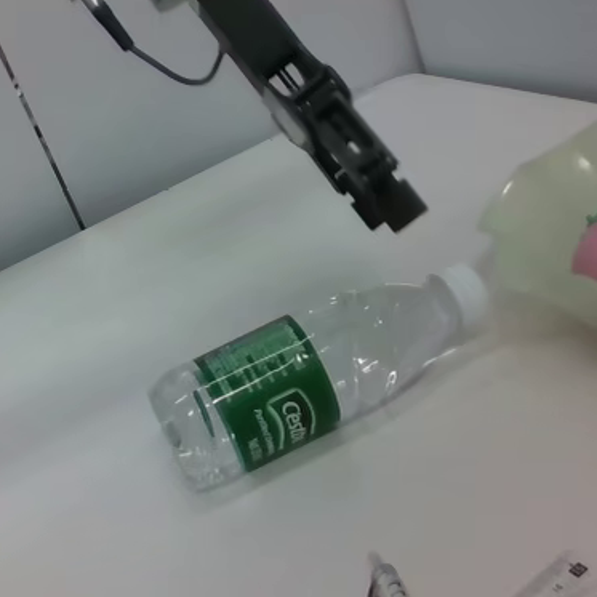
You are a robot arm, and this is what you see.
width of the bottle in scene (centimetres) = 5.7
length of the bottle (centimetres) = 17.7
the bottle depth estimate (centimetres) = 45.9
